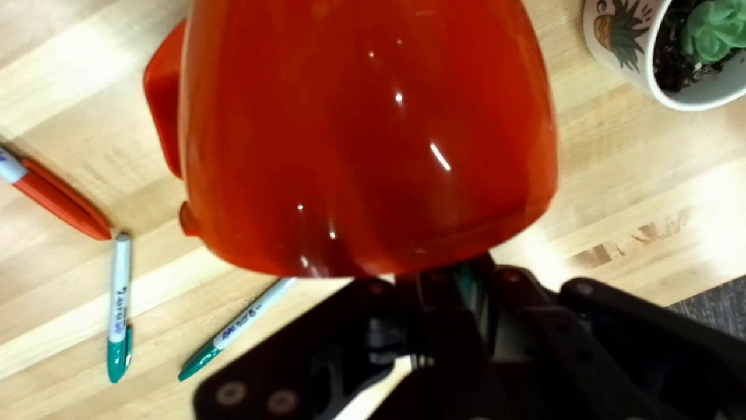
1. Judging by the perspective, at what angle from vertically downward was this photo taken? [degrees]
38 degrees
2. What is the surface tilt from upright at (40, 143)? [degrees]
90 degrees
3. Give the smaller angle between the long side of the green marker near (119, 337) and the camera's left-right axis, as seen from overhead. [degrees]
71 degrees
